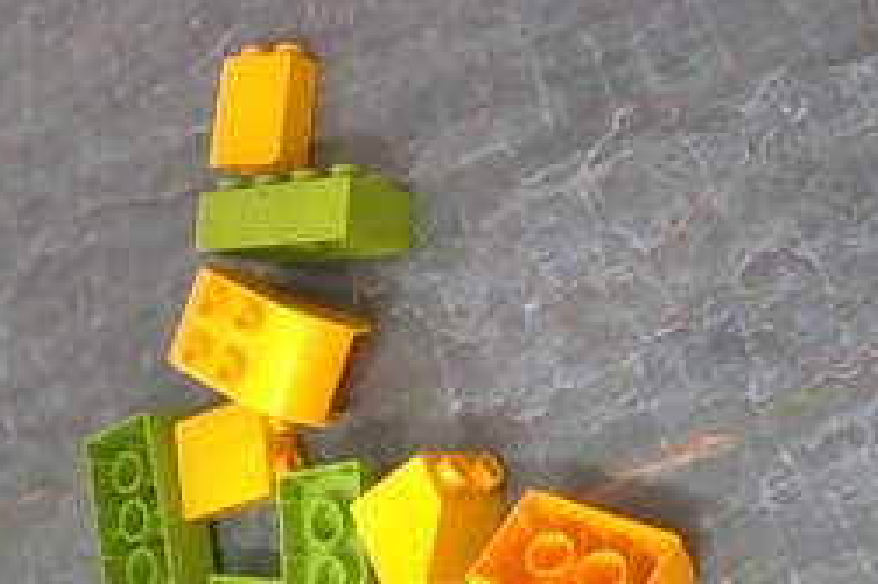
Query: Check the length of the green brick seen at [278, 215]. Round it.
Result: 7 centimetres
